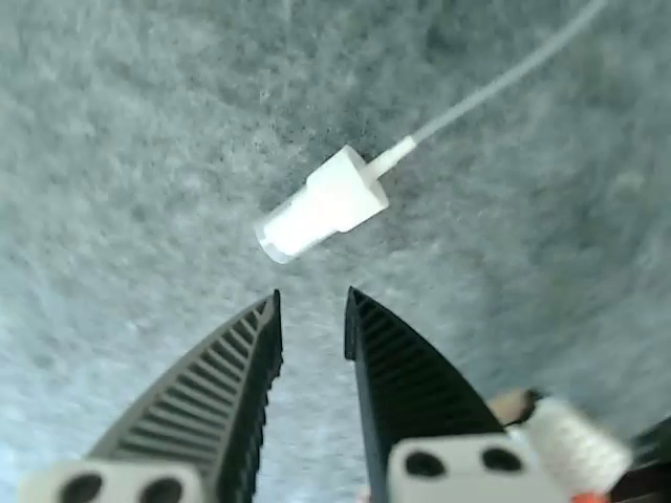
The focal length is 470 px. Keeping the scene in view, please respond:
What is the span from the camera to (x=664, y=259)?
206 mm

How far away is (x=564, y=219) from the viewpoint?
0.628 feet

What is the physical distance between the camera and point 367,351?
108 mm

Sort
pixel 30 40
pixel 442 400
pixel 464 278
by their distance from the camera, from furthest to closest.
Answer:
pixel 464 278 > pixel 30 40 > pixel 442 400

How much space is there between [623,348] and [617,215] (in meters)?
0.08

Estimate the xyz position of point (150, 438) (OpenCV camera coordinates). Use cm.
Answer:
(-3.2, 3.2, 8.3)

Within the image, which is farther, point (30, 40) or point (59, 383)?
point (59, 383)

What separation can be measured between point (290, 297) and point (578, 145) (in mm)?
125

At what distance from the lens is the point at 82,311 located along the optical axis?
0.20 metres

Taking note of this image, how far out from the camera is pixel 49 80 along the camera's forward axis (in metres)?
0.15

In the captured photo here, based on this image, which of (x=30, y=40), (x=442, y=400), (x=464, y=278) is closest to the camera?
(x=442, y=400)

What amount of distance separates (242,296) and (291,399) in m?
0.06

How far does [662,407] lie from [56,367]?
30.3cm

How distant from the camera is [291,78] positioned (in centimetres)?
15.7

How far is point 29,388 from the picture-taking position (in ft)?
0.70

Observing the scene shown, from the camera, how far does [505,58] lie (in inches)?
6.28

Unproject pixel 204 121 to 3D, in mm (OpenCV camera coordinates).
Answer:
(-44, -46, 162)

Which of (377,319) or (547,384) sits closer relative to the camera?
(377,319)

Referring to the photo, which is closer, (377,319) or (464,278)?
(377,319)

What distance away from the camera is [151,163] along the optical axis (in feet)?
0.55

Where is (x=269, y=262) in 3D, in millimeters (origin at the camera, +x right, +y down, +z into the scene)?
(-26, 2, 191)

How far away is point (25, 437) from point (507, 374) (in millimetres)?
236

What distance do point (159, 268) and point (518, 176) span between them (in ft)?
0.47
